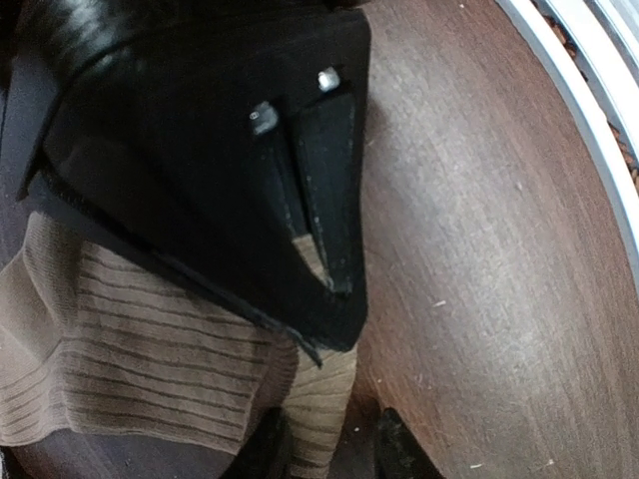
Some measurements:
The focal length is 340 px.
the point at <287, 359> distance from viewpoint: 3.9 inches
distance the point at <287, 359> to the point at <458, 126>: 3.5 inches
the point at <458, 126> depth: 3.8 inches
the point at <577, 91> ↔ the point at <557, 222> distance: 2.0 inches
